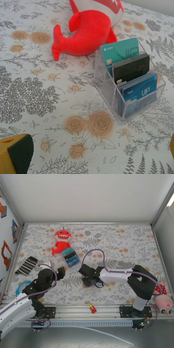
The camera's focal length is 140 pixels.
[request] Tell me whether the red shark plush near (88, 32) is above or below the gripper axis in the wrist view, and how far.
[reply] Up 1.9 in.
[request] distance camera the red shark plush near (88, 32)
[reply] Around 10.9 in.
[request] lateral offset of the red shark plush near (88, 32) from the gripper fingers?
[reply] Left 0.9 in.
